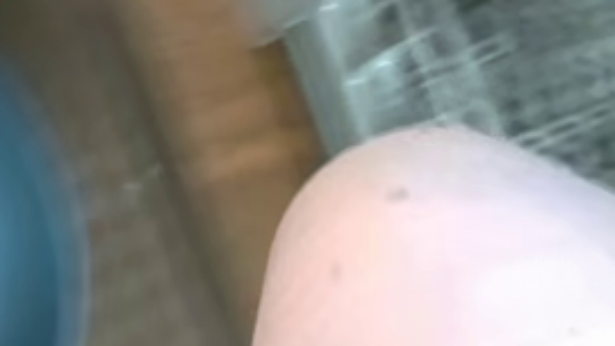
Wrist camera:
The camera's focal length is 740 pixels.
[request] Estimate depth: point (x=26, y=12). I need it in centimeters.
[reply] Looks like 30.9 cm.
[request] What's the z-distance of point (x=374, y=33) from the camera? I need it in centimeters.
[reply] I'd estimate 36.6 cm.
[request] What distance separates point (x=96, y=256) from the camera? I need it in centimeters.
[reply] 30.7 cm.
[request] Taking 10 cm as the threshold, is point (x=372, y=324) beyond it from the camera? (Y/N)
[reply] N.
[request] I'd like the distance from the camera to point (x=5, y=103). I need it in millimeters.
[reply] 241 mm, roughly.
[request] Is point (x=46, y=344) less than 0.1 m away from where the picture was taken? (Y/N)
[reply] N.
